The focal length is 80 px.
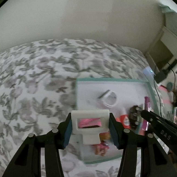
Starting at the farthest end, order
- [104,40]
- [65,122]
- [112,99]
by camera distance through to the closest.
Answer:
1. [104,40]
2. [112,99]
3. [65,122]

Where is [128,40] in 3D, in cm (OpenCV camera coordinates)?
(26.2, -31.8, 43.8)

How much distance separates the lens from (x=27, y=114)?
0.195m

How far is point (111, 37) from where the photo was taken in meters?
0.430

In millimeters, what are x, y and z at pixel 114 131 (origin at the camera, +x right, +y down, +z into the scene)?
(29, 47, 81)

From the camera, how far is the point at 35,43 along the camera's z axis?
0.353 meters

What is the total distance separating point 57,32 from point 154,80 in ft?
1.852

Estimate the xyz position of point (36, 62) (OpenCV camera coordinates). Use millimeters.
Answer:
(-217, -112, 288)

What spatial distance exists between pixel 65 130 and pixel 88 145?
0.148 metres

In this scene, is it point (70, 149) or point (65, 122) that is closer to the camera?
point (65, 122)

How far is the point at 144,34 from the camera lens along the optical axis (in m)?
0.379

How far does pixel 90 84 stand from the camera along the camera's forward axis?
267mm

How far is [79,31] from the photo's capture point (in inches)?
15.51

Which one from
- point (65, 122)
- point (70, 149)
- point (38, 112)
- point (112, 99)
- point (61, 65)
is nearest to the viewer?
point (65, 122)

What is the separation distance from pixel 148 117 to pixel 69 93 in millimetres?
216

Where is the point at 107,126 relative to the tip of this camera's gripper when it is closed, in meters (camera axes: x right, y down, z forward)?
(0.024, 0.010, -0.023)

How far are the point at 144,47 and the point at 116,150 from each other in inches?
25.58

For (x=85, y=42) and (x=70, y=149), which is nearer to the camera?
(x=70, y=149)

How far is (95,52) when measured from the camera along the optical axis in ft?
1.157

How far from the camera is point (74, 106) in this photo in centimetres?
23.0

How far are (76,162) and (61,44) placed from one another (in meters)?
0.468

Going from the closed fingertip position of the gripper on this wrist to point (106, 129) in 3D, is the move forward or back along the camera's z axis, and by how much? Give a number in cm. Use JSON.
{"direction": "back", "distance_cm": 2.4}

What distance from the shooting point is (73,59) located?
0.303 metres

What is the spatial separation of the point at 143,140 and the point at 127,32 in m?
0.551

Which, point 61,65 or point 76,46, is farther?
point 76,46

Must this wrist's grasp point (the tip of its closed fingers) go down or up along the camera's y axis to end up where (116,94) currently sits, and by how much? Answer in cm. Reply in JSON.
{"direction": "up", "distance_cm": 2.5}

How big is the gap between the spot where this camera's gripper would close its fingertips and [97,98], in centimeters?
12.2
